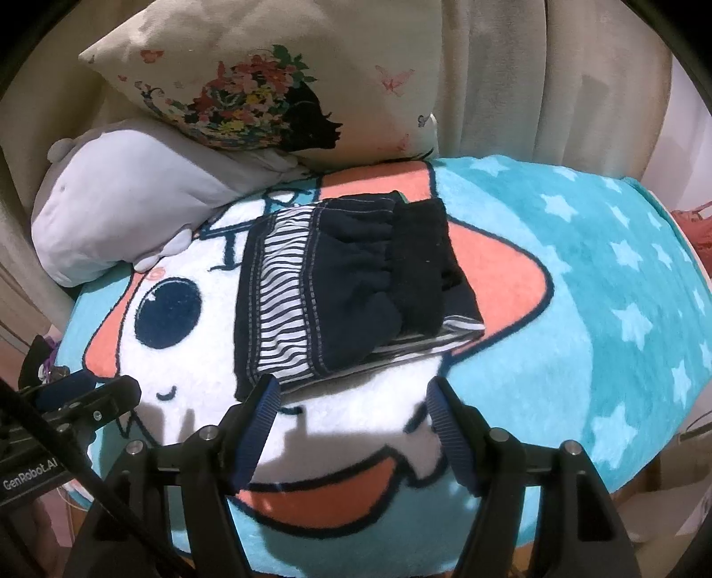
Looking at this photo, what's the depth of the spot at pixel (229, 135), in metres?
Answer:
Close to 0.226 m.
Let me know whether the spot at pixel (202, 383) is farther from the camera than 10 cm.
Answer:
yes
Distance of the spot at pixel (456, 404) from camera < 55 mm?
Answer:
no
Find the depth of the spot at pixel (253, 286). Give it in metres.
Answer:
0.174 m from the camera.
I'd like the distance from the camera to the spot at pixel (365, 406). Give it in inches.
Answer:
That's 6.3 in.
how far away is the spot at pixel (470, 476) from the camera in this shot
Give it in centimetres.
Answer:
Roughly 6.3 cm from the viewpoint.
